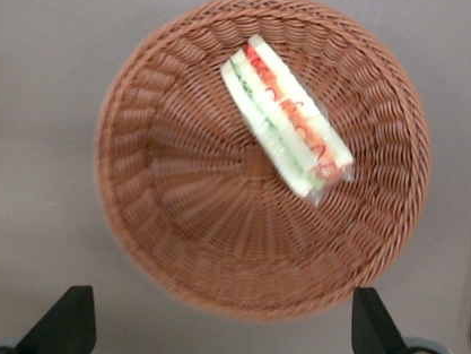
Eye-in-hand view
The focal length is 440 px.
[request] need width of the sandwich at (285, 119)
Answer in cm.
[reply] Just about 5.2 cm.
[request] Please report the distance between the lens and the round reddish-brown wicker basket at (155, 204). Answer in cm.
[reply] The depth is 43.2 cm.
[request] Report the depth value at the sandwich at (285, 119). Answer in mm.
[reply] Estimated at 335 mm.
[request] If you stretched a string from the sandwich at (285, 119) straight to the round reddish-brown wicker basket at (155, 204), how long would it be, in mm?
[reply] approx 174 mm
